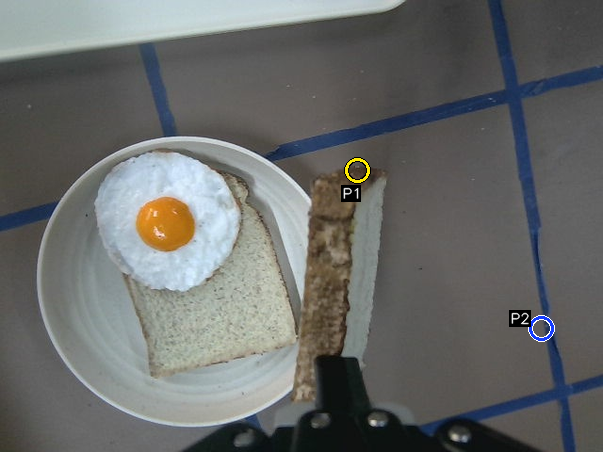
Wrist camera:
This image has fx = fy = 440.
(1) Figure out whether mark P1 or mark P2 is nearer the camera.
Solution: mark P1
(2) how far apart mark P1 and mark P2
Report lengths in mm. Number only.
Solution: 261
